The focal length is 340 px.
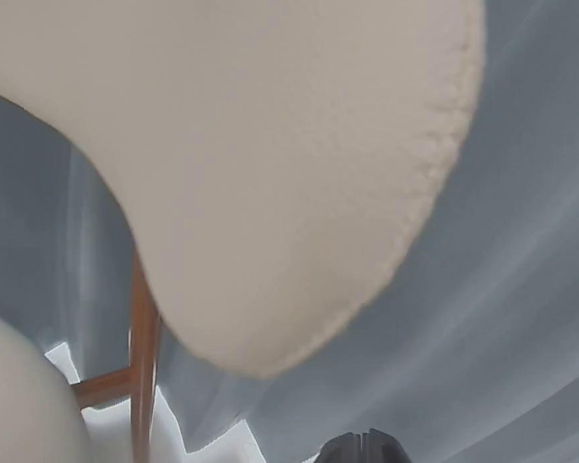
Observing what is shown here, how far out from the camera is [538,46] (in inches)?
9.34

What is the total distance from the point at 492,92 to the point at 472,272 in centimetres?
17.2

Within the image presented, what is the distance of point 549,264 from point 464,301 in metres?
0.171

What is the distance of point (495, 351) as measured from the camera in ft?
1.373

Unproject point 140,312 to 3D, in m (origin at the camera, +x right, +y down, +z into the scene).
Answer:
(-0.113, 0.058, 0.250)

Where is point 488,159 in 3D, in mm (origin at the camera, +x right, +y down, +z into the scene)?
(180, -70, 283)

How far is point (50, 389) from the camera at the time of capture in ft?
0.786

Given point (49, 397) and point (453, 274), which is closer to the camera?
point (49, 397)

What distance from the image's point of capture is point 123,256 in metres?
0.393

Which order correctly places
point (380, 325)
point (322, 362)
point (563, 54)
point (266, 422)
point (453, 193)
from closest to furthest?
1. point (563, 54)
2. point (453, 193)
3. point (380, 325)
4. point (322, 362)
5. point (266, 422)

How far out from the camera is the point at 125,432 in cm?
60.4

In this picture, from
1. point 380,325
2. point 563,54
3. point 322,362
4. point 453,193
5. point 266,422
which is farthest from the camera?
point 266,422

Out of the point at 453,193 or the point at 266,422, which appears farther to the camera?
the point at 266,422

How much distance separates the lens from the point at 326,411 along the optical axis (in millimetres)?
467

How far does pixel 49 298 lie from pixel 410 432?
26.46 inches

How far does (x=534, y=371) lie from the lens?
0.364 m

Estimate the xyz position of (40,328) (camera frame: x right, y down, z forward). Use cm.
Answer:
(-46.6, 16.6, 56.7)

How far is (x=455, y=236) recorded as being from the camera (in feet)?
1.024

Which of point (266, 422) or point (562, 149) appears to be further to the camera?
point (266, 422)

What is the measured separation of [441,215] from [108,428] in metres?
0.704

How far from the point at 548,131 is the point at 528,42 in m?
0.090

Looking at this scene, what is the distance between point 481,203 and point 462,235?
0.119 ft

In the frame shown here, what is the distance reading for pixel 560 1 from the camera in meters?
0.216
